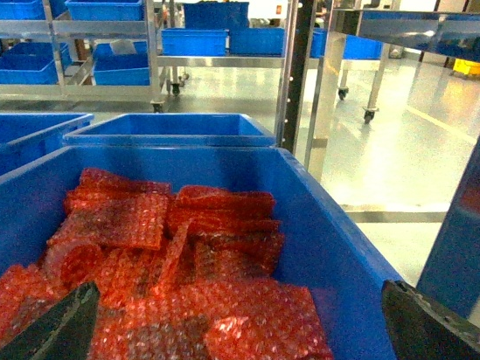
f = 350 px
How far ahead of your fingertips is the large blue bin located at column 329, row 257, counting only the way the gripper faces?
160mm
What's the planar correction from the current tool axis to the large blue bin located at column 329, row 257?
91mm right, then 105mm down
